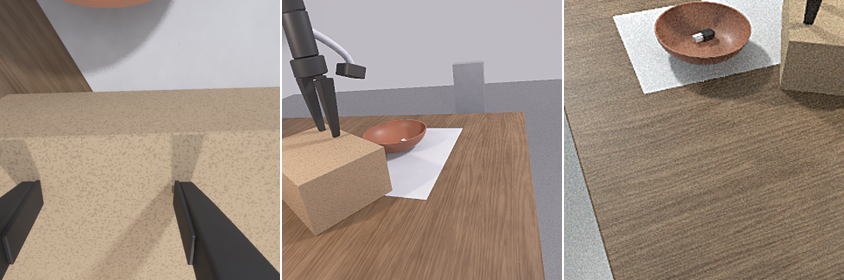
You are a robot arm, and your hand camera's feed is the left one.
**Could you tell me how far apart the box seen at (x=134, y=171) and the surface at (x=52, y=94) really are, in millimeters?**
100 millimeters

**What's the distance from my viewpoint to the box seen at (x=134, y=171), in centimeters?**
I'd estimate 11.3 centimeters.

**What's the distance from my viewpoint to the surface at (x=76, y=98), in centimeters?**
That's 16.5 centimeters.

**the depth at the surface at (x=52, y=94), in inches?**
7.0 inches from the camera.

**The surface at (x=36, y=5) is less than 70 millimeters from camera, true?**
nope

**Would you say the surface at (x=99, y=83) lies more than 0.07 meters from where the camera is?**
yep

